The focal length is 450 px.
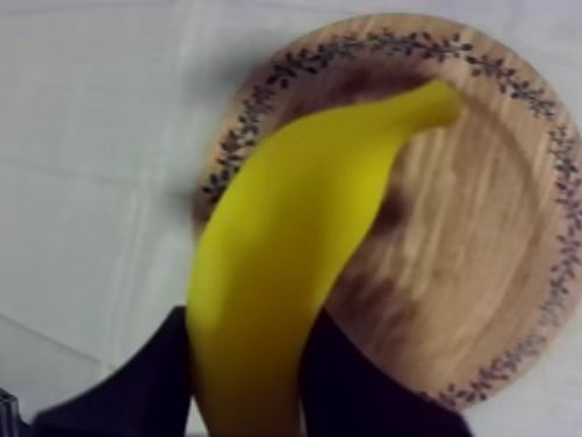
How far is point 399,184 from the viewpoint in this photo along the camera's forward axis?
32.3 cm

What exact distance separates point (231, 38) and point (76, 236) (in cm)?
22.5

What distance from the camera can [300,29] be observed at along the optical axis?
12.89 inches

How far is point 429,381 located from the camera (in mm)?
325

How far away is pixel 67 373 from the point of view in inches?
15.75

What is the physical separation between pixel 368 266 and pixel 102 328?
0.25 metres

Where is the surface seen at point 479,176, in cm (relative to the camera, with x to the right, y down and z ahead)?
(13.8, -3.1, 31.0)

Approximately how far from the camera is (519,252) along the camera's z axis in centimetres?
30.6

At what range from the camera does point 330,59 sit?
318 millimetres

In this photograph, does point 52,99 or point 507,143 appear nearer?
point 507,143

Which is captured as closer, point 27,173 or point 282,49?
point 282,49

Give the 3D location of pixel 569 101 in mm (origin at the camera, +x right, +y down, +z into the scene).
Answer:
(217, -90, 293)

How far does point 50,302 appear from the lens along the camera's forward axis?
39.6cm

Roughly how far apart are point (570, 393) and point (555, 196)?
0.17 meters

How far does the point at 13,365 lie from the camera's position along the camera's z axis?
417mm

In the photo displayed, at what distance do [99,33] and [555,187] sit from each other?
15.88 inches

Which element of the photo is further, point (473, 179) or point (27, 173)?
point (27, 173)

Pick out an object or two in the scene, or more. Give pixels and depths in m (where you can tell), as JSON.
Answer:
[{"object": "wooden board", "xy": [465, 233], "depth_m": 0.316}, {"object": "banana", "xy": [292, 244]}]
